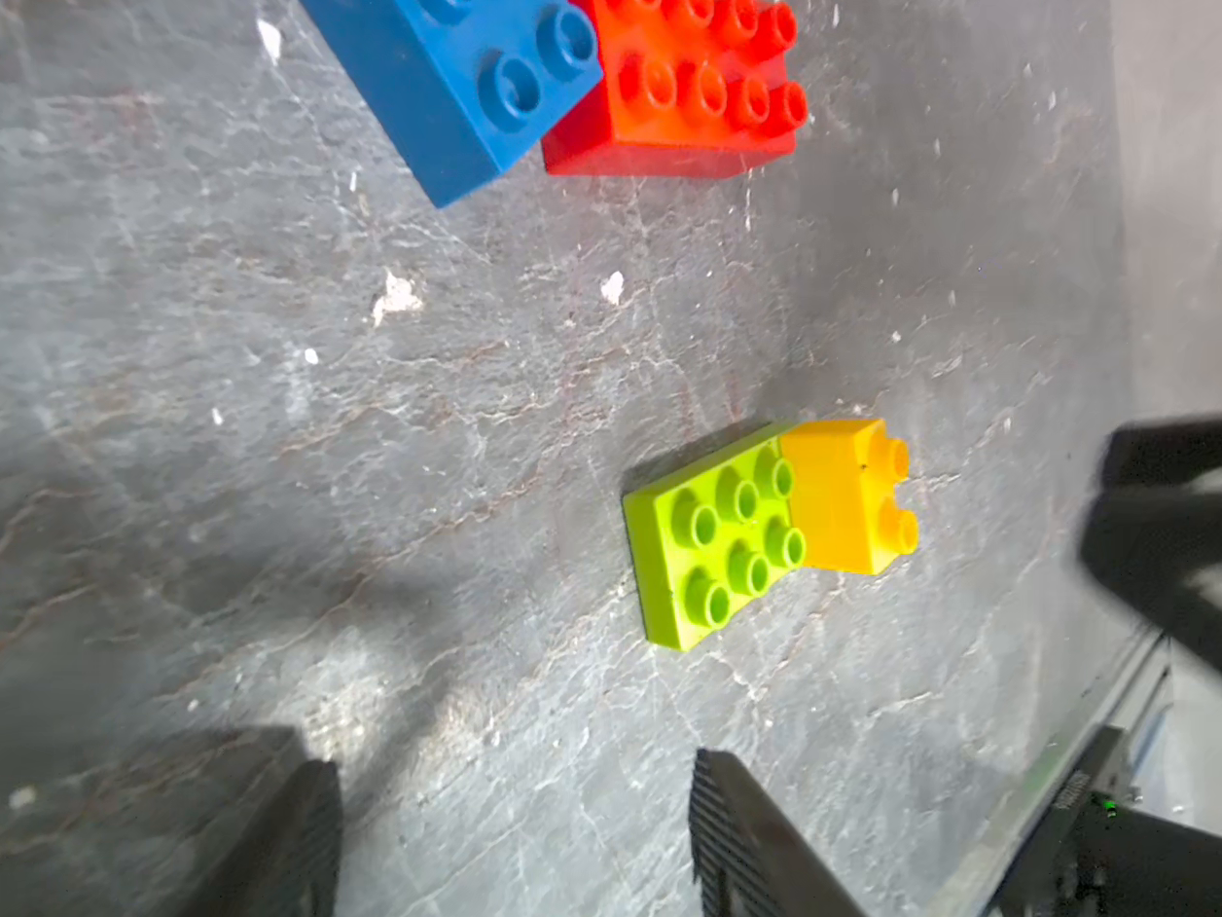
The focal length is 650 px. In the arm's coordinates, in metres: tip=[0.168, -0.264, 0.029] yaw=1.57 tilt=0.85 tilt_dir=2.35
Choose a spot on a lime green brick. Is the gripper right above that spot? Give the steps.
Lime green brick: at (700, 544)
Going straight down, the gripper lands at: (445, 761)
Error right in the picture ~ 0.051 m
Error up in the picture ~ 0.033 m
Picture right, in the arm's axes = (cos(yaw), sin(yaw)) = (cos(1.57), sin(1.57)) = (0.001, 1.000)
Picture up, in the arm's axes = (-sin(yaw), cos(yaw)) = (-1.000, 0.001)
Move = error right * picture right + error up * picture up = 0.051 * (0.001, 1.000) + 0.033 * (-1.000, 0.001) = (-0.033, 0.051) m
Goal = tip + move = (0.168, -0.264) + (-0.033, 0.051) = (0.135, -0.213) m
Length of the move = sqrt((-0.033)**2 + 0.051**2) = 0.061 m
Lined up (within 0.02 m)? 0.061 >= 0.02, so no
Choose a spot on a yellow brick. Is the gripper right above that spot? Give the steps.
Yellow brick: at (841, 499)
Going straight down, the gripper lands at: (445, 761)
Error right in the picture ~ 0.091 m
Error up in the picture ~ 0.041 m
Picture right, in the arm's axes = (cos(yaw), sin(yaw)) = (cos(1.57), sin(1.57)) = (0.001, 1.000)
Picture up, in the arm's axes = (-sin(yaw), cos(yaw)) = (-1.000, 0.001)
Move = error right * picture right + error up * picture up = 0.091 * (0.001, 1.000) + 0.041 * (-1.000, 0.001) = (-0.041, 0.091) m
Goal = tip + move = (0.168, -0.264) + (-0.041, 0.091) = (0.127, -0.173) m
Length of the move = sqrt((-0.041)**2 + 0.091**2) = 0.100 m
Lined up (within 0.02 m)? 0.100 >= 0.02, so no
